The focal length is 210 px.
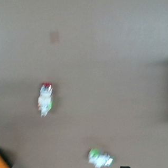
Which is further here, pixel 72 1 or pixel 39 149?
pixel 39 149

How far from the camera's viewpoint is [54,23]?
0.522 metres

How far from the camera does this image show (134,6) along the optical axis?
1.708ft

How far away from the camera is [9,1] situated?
0.512 meters

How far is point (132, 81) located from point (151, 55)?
81mm

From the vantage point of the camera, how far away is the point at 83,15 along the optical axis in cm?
52.1

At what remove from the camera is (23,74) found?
21.23 inches

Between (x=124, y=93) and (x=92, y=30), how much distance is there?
0.604 feet

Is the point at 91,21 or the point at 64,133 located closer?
the point at 91,21

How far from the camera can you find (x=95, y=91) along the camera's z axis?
550 mm

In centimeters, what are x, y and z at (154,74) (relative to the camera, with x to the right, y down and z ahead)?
(18.4, -2.3, 54.6)

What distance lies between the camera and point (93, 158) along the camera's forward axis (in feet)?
1.778

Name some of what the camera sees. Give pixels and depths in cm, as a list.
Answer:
- button [45,98]: 51.6 cm

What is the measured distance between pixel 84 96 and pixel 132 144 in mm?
193

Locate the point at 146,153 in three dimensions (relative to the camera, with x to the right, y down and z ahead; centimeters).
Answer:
(17.6, 19.9, 57.9)

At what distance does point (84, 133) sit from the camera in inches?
22.30

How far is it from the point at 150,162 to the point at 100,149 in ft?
0.487
